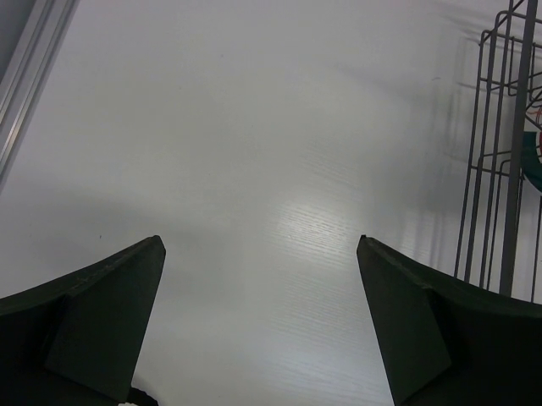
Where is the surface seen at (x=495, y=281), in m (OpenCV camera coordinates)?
(0.262, 0.092, 0.389)

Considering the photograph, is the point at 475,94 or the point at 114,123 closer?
the point at 114,123

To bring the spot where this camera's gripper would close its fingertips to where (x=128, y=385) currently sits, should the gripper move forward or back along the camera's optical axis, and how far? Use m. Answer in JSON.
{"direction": "back", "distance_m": 0.036}

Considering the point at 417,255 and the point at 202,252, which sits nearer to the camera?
the point at 202,252

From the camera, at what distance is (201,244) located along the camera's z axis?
34.6cm

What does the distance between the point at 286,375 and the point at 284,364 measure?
1.2cm

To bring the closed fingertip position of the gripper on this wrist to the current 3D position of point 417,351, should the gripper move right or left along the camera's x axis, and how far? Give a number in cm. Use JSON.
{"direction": "right", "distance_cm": 4.5}

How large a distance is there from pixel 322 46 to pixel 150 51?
0.192 metres

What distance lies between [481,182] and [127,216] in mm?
405

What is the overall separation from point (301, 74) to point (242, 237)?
0.639ft

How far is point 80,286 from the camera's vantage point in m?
0.088

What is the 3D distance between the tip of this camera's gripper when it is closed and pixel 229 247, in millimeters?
207

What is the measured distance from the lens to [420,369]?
8.7 centimetres

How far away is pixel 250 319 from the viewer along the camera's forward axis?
347 millimetres

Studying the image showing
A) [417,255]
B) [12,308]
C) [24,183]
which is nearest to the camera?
[12,308]

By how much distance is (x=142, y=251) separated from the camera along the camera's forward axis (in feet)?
0.411

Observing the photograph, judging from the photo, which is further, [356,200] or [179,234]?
[356,200]

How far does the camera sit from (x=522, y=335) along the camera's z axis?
5.1 centimetres

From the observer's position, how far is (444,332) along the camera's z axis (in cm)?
7.5

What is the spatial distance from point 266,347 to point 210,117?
252 mm

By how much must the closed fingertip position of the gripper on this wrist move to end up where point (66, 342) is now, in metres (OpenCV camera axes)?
(-0.043, 0.015, -0.070)

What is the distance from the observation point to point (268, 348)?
0.347m

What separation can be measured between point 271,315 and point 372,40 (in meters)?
0.337

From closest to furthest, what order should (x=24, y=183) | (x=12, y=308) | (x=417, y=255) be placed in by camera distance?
(x=12, y=308), (x=24, y=183), (x=417, y=255)

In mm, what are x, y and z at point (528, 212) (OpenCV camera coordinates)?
(311, 11, 401)

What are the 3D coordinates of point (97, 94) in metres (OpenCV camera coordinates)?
(-0.184, -0.114, 0.344)

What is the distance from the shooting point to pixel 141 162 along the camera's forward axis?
1.130 ft
